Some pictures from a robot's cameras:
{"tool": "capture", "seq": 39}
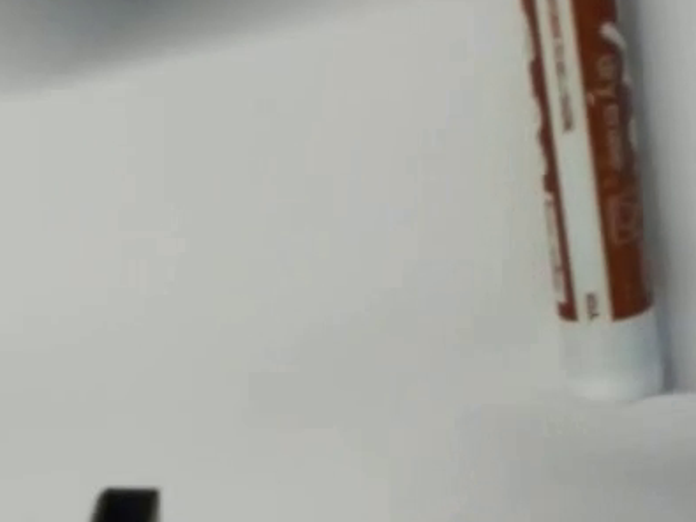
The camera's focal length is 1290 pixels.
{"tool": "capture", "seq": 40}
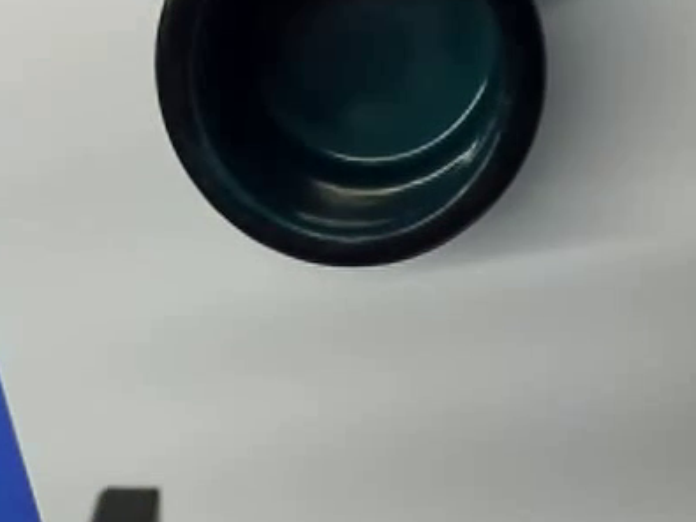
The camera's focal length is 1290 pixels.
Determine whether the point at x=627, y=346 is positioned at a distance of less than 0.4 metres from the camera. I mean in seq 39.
Yes
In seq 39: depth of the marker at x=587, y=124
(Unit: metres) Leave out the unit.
0.242
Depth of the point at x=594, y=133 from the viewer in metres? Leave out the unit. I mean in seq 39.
0.243
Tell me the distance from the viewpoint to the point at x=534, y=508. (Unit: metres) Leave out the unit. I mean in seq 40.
0.482
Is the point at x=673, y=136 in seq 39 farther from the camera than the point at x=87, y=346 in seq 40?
No
